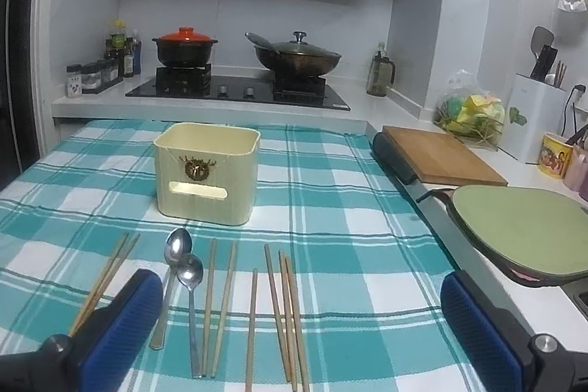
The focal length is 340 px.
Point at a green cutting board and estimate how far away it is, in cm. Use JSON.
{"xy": [548, 238], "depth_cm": 43.9}
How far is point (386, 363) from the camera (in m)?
0.32
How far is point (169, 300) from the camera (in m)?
0.37
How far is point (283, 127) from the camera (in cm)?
97.4
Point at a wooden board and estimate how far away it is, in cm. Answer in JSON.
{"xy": [438, 156], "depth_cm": 70.7}
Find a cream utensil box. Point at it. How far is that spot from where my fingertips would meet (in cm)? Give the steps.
Where the fingertips would meet: at (303, 264), depth ≈ 12.9 cm
Cream utensil box: at (206, 164), depth ≈ 48.4 cm
Ahead = object depth - fingertip depth = 48.4 - 12.9 = 35.5 cm
Right of the fingertips ≈ -13.9 cm
Down from the fingertips ≈ -4.7 cm
Distance = √(ahead² + right² + down²) = √(35.5² + (-13.9)² + (-4.7)²) = 38.4 cm
